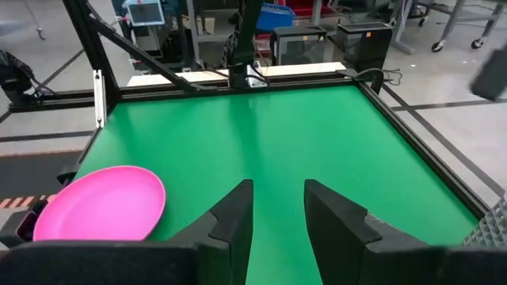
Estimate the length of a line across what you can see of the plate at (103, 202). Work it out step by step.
Actual size ≈ 19.2 cm
Opposite edges: (47, 203), (164, 202)
Size in the image = √((164 - 47)² + (203 - 202)²) = 117 px
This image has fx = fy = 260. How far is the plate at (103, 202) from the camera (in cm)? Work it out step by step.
Distance from the camera = focal length × actual size / size in the image = 260 × 19.2 / 117 = 42.7 cm
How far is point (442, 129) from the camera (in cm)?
205.4
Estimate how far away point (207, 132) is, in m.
0.623
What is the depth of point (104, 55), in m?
0.656
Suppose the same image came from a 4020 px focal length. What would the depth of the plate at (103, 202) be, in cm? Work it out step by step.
Distance from the camera = focal length × actual size / size in the image = 4020 × 19.2 / 117 = 659.7 cm
